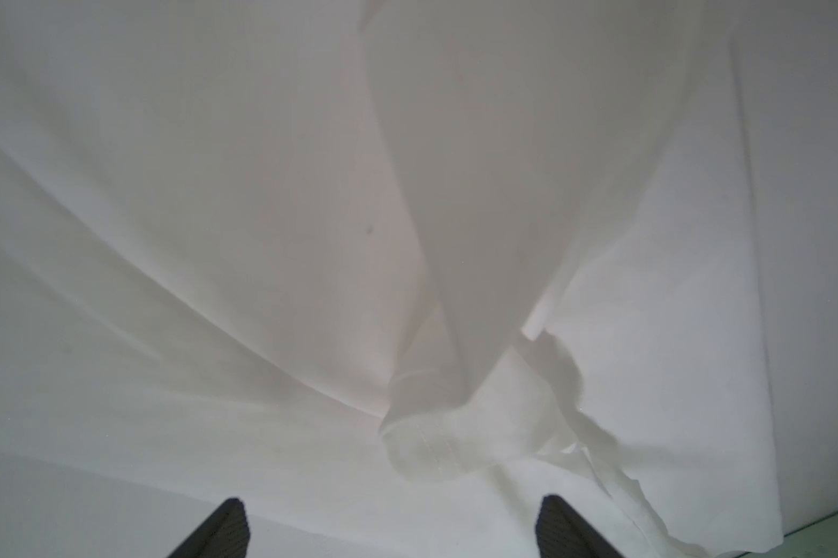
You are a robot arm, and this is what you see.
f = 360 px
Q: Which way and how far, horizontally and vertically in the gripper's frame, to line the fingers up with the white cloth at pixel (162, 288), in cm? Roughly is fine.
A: left by 7 cm / up by 4 cm
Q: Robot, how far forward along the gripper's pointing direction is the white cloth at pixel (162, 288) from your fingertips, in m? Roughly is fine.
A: 0.04 m
